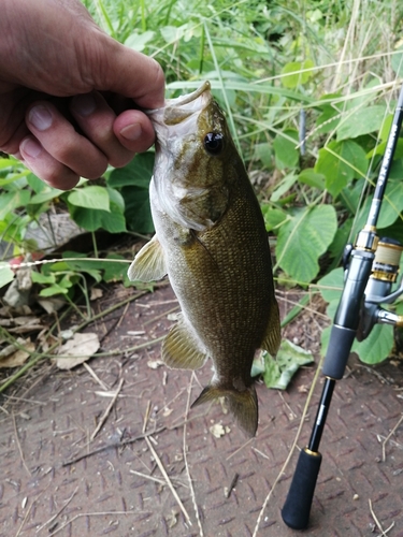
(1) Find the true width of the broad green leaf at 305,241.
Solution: 6.6 cm
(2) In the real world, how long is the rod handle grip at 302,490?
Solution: 8.0 cm
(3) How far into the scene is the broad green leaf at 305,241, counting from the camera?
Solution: 74.9 cm
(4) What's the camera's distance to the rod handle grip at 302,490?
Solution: 57.1 cm
